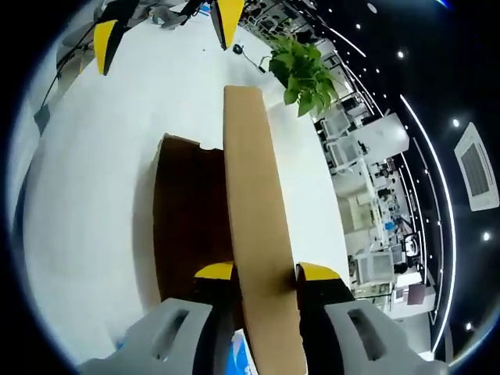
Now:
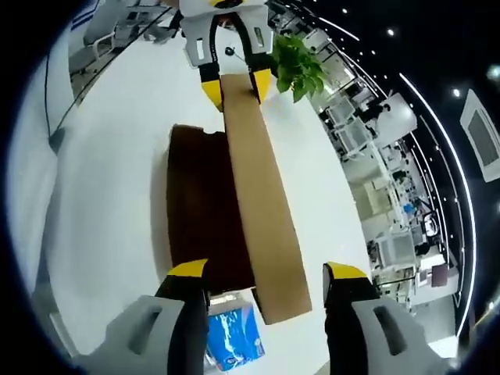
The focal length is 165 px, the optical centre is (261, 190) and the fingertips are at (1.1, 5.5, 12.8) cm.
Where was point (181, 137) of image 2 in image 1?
[173, 150]
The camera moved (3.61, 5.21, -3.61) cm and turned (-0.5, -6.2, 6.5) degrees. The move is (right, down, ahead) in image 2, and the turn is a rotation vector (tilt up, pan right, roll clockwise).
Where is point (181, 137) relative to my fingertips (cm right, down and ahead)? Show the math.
Match in image 1: (173, 150)
Lens distortion: too large to triangulate
Estimated depth ≈ 25.1 cm
Right of the camera ≈ -13.8 cm
Down from the camera ≈ -9.0 cm
From the fingertips = (right, down, depth) - fingertips = (-13.8, -9.0, 25.1) - (1.1, 5.5, 12.8) = (-14.9, -14.5, 12.3) cm
Is that point where the fingertips would close? no
